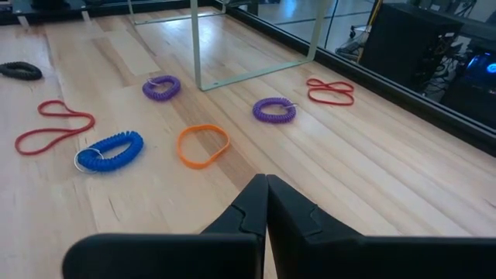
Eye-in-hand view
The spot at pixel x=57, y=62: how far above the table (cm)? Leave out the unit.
0.0
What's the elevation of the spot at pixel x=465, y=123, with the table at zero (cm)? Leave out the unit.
1.6
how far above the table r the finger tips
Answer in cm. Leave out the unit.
9.7
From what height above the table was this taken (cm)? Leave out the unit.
18.2
